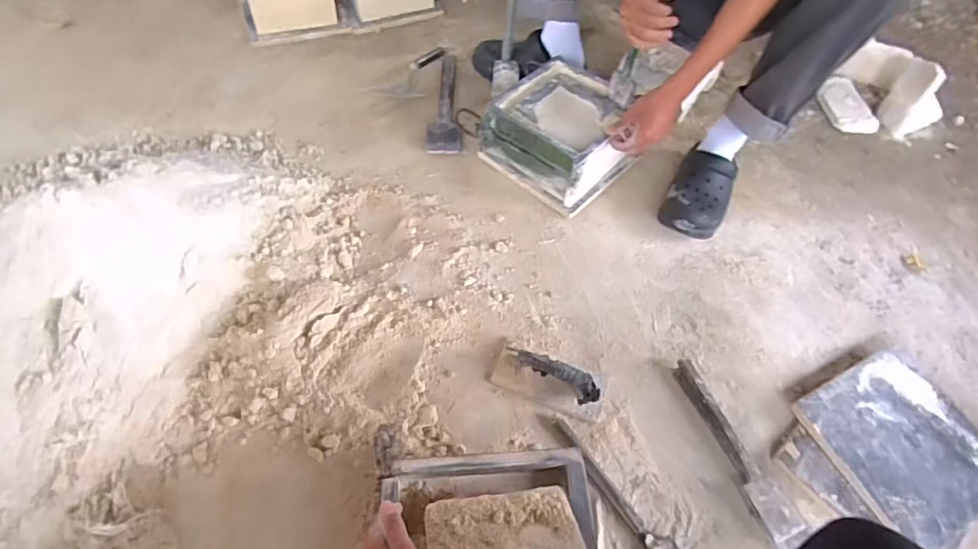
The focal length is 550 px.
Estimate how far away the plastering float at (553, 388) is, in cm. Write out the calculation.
Opposite edges: (495, 361), (602, 403)
True span across the line of sight ≈ 18.2 cm
Span in the image = √((602 − 495)² + (403 − 361)²) = 115 px
Depth = focal length × true span / span in the image = 550 × 18.2 / 115 = 87.0 cm
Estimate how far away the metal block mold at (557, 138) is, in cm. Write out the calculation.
Opposite edges: (503, 174), (607, 81)
True span across the line of sight ≈ 27.8 cm
Span in the image = √((607 − 503)² + (174 − 81)²) = 140 px
Depth = focal length × true span / span in the image = 550 × 27.8 / 140 = 109.2 cm
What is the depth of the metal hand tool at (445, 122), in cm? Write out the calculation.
Opposite edges: (444, 56), (444, 153)
True span across the line of sight ≈ 22.0 cm
Span in the image = 153 − 56 = 97 px
Depth = focal length × true span / span in the image = 550 × 22.0 / 97 = 124.7 cm
